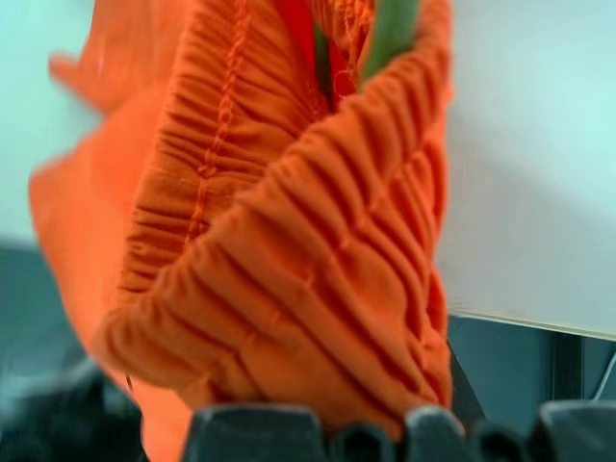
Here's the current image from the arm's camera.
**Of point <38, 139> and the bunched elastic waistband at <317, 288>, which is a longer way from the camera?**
Point <38, 139>

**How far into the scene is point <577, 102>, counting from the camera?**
0.182 m

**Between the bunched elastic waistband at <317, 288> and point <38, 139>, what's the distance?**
0.300 m

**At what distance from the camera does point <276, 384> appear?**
0.079 m

